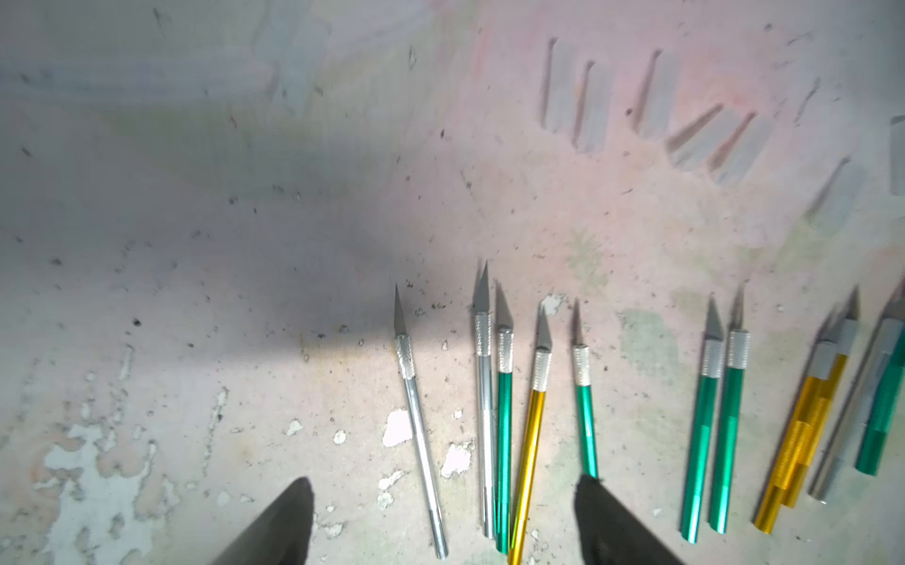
- What side-to-side motion aligns the claw with the silver knife near (416, 416) (millimetres)? Digits only. Count right as positive.
= -14
- How far ahead of the fingertips is the silver knife near (416, 416), measured along the gripper's pointing direction (millimetres)? Digits only.
= 59
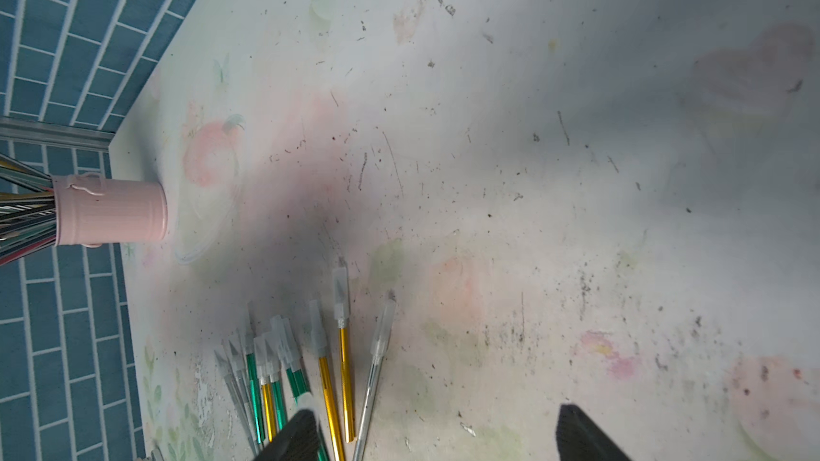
- What side-to-side motion aligns the claw with the carving knives near (345, 377) (millimetres)? Digits only. Count right as positive.
= -73
- How far ahead of the fingertips is the carving knives near (345, 377), measured along the gripper's pointing direction (millimetres)? Digits only.
= 136
